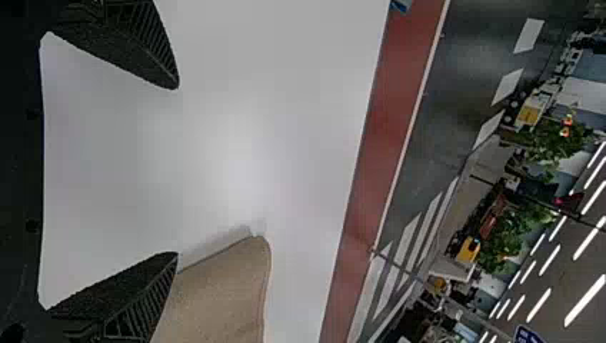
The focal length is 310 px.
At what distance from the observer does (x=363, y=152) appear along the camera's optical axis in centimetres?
242.2

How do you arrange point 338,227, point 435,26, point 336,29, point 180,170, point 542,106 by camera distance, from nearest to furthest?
point 180,170 < point 336,29 < point 338,227 < point 435,26 < point 542,106

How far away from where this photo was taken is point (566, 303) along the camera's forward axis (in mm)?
5628

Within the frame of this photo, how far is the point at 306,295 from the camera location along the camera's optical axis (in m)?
0.603

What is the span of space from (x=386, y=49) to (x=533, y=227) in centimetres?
1004.7

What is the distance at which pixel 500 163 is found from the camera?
7947 mm

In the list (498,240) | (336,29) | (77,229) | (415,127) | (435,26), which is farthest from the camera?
(498,240)

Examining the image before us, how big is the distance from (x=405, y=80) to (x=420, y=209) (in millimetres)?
2711

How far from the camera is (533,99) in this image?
724.6cm

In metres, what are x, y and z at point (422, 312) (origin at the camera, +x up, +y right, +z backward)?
(-3.503, 2.937, -7.579)

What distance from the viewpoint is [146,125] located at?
0.230m

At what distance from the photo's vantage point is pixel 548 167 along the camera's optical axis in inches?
293.70

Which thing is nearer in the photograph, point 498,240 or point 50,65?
point 50,65

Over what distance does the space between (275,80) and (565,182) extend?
12.379 m

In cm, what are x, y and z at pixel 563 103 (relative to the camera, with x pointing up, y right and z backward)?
(236.4, 922.9, -1084.3)

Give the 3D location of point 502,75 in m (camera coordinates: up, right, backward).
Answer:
(1.621, 3.386, -5.213)

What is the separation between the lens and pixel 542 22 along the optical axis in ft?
19.420

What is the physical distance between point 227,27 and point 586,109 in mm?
14404

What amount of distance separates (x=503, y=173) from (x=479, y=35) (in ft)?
18.455

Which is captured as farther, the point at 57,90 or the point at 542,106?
the point at 542,106

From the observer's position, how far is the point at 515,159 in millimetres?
8145

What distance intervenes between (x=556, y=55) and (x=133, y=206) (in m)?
12.140

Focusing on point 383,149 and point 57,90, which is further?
point 383,149
